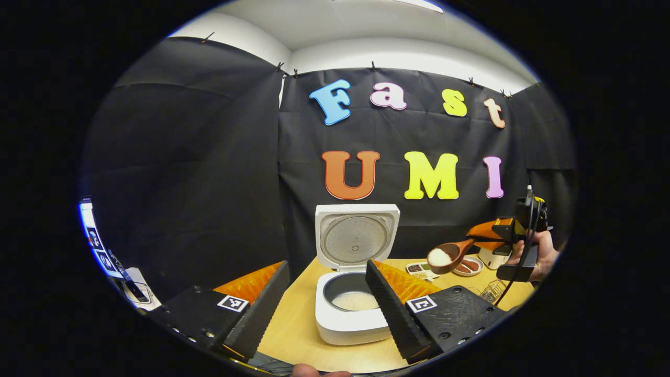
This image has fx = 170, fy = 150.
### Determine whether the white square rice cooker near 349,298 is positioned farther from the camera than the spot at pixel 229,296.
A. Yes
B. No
A. Yes

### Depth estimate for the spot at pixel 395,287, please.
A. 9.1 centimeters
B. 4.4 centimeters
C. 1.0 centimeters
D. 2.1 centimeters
A. 9.1 centimeters

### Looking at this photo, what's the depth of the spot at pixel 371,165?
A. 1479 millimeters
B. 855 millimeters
B. 855 millimeters

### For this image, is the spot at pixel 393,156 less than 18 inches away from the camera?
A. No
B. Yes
A. No

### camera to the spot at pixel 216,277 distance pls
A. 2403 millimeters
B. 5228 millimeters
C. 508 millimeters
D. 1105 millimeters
C. 508 millimeters

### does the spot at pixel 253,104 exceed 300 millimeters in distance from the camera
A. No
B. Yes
B. Yes

